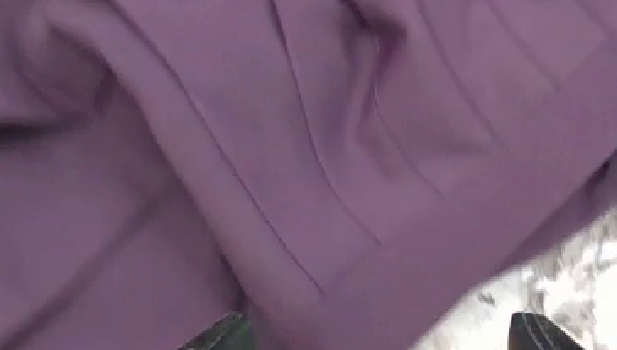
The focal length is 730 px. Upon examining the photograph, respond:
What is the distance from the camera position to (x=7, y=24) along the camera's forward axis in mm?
312

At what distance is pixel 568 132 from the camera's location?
0.335m

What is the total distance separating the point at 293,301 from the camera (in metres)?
0.279

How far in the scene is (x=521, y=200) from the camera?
325 mm

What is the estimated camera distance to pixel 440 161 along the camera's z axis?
0.331 metres

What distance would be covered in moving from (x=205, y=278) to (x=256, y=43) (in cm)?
9.7

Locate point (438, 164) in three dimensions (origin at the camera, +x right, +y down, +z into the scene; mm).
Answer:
(60, -5, 331)

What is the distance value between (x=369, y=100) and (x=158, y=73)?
0.305 feet

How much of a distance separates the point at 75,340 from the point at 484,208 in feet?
0.588

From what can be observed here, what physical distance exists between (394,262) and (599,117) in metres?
0.126

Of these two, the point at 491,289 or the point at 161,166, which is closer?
the point at 161,166

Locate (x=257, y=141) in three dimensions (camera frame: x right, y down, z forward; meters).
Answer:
(-0.018, -0.012, 0.283)

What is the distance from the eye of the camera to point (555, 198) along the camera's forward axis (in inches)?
12.80

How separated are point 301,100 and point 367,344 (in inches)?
3.97

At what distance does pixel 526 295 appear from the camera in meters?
0.353

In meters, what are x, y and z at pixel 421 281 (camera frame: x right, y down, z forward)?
(0.048, 0.045, 0.301)

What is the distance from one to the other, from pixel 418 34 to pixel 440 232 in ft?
0.278

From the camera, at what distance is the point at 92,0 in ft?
0.971

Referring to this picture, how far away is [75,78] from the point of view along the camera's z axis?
1.018ft

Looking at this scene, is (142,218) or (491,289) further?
(491,289)
